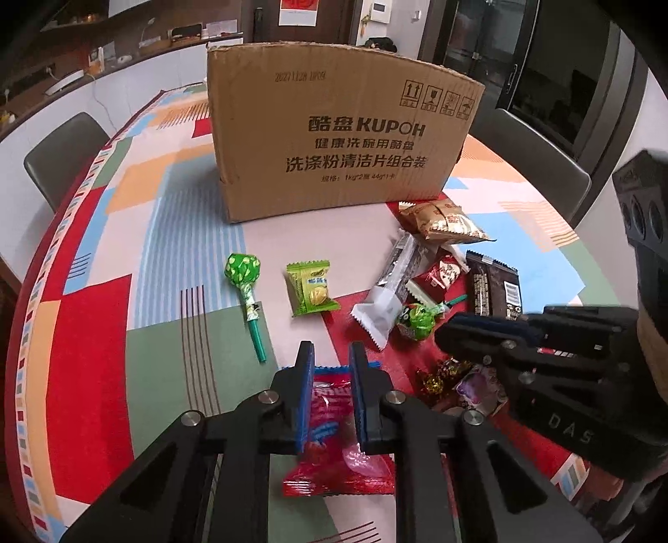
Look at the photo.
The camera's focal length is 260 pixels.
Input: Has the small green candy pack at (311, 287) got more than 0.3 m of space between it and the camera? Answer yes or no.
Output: No.
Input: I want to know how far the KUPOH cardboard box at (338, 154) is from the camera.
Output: Approximately 19 cm.
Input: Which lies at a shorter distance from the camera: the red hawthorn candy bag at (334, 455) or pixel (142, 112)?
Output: The red hawthorn candy bag at (334, 455).
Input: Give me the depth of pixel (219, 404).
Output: Approximately 13 cm.
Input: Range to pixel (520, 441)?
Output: Approximately 12 cm.
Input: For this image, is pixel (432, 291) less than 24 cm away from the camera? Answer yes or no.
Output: Yes.
